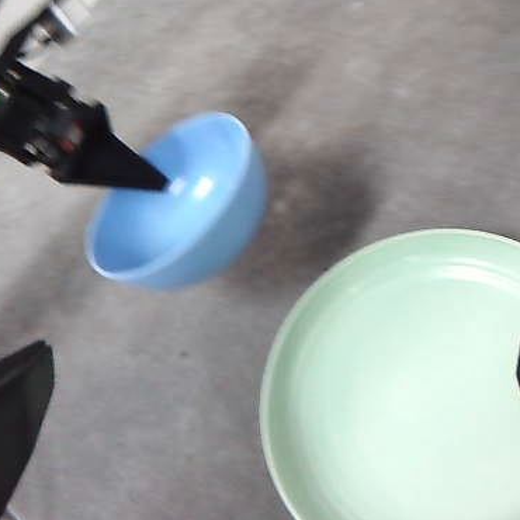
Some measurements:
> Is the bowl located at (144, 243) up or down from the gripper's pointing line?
down
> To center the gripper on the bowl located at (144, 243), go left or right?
left
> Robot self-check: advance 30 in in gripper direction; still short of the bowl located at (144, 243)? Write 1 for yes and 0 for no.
0
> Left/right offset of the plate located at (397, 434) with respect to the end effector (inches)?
2.5 in right
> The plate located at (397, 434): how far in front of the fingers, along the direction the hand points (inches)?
7.2 in
